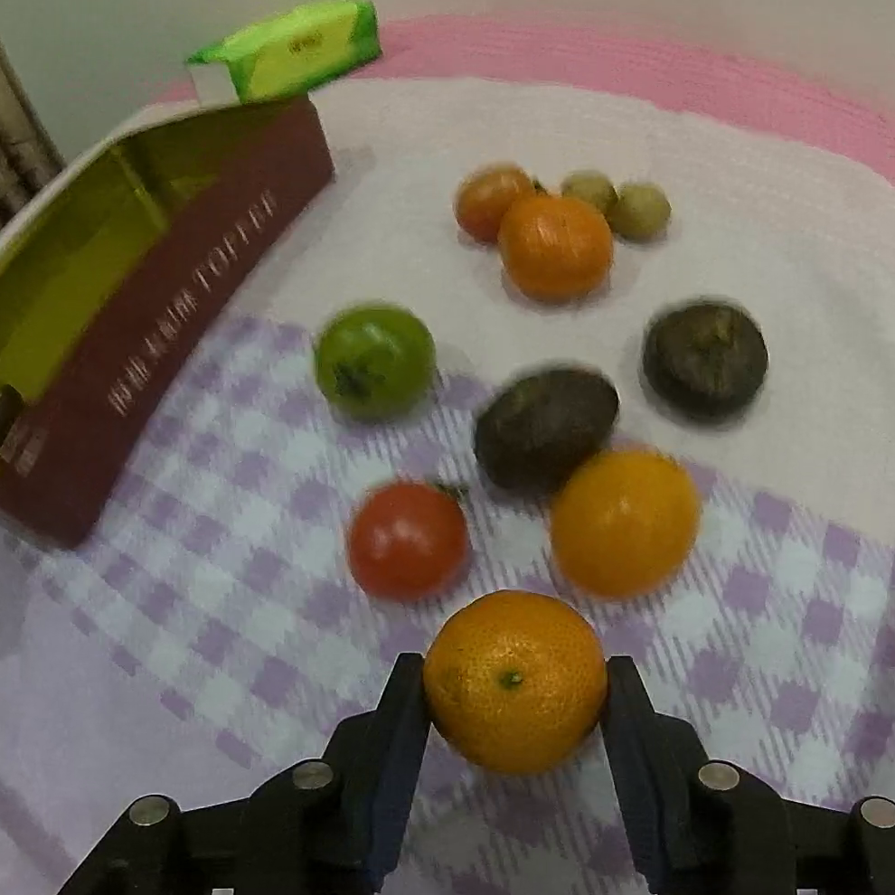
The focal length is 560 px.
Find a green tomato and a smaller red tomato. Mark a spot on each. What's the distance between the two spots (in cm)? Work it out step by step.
Green tomato: pixel (376, 352), depth ≈ 15.2 cm
Smaller red tomato: pixel (407, 539), depth ≈ 13.5 cm
Difference in the image plane ≈ 5.5 cm
Depth difference = 15.2 - 13.5 = 1.7 cm
Straight-line distance = √(difference in the image plane² + depth difference²) = √(5.5² + 1.7²) = 5.8 cm
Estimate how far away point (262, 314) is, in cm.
20.4
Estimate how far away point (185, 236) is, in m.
0.17
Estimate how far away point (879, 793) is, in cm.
11.9
